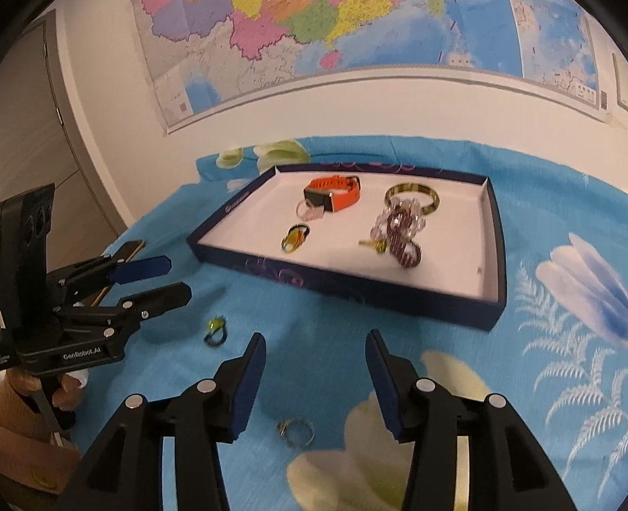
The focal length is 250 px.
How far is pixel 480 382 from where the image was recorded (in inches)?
4.44

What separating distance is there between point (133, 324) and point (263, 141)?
432 mm

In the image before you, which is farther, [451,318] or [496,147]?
[496,147]

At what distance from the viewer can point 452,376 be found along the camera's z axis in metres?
0.122

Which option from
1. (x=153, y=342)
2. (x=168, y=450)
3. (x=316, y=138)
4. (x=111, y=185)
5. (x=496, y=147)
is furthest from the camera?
(x=111, y=185)

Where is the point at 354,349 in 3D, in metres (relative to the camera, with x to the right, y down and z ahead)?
(0.027, 0.061, 0.155)

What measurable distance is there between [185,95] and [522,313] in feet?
2.293

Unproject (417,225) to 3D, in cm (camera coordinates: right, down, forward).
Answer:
(9.4, -2.9, 21.6)

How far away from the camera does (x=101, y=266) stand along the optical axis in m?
0.163

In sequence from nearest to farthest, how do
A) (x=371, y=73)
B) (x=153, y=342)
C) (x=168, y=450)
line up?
(x=168, y=450)
(x=153, y=342)
(x=371, y=73)

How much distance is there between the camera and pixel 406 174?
0.282m

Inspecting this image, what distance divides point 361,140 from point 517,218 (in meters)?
0.254

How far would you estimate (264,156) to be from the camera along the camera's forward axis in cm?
45.6

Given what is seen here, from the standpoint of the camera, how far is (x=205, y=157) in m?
0.546

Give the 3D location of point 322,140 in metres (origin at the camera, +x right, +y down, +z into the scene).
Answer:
(0.014, -0.192, 0.393)

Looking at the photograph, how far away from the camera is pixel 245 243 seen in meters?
0.274

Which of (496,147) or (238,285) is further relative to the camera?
(496,147)

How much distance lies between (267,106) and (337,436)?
1.595ft

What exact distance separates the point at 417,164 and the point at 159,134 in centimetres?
69.7

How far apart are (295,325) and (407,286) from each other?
0.085 metres

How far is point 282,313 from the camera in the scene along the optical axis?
0.190 m

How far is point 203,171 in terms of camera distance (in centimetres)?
56.5

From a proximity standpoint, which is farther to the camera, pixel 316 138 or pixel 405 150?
pixel 316 138
